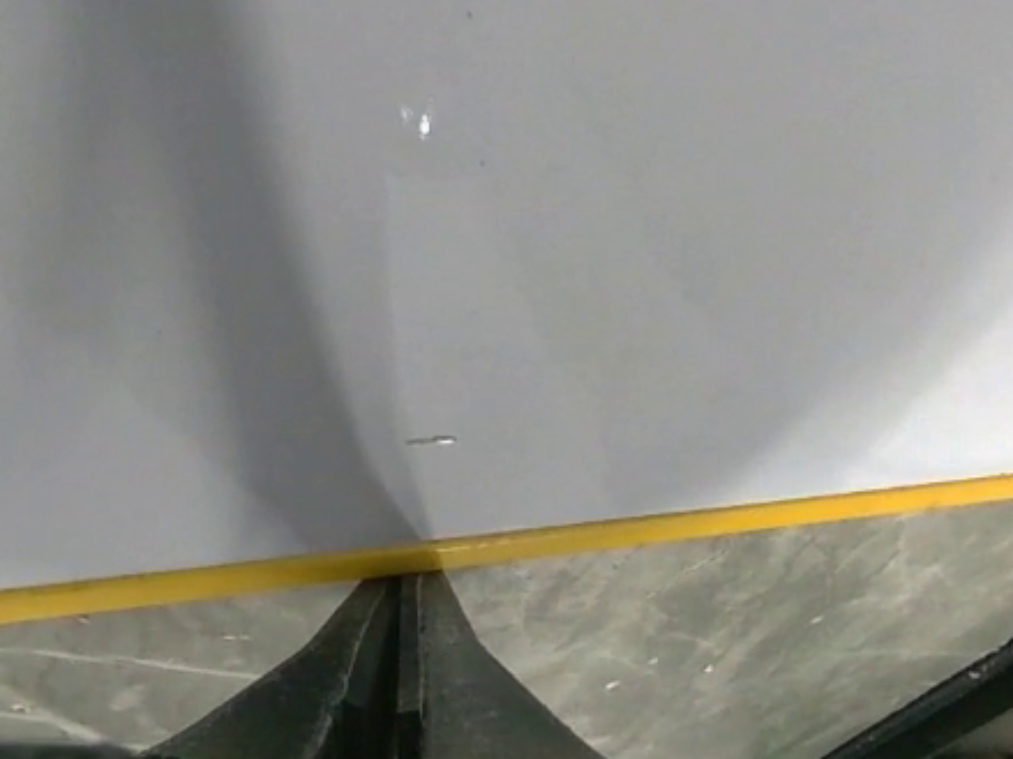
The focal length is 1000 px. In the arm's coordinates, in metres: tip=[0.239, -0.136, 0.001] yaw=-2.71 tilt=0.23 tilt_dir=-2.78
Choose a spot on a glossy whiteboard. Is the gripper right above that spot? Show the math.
Glossy whiteboard: pixel (70, 241)
Where the gripper would land: (396, 575)
Gap right in the picture ≈ -0.028 m
Gap up in the picture ≈ 0.070 m
Picture right, in the arm's axes = (cos(yaw), sin(yaw)) = (cos(-2.71), sin(-2.71)) = (-0.908, -0.418)
Picture up, in the arm's axes = (-sin(yaw), cos(yaw)) = (0.418, -0.908)
Move = gap right × picture right + gap up × picture up = -0.028 × (-0.908, -0.418) + 0.070 × (0.418, -0.908) = (0.055, -0.052) m
New position = tip + move = (0.239, -0.136) + (0.055, -0.052) = (0.294, -0.188) m
Length of the move = √(0.055² + (-0.052)²) = 0.076 m
Lined up (within 0.02 m)? 0.076 ≥ 0.02, so no
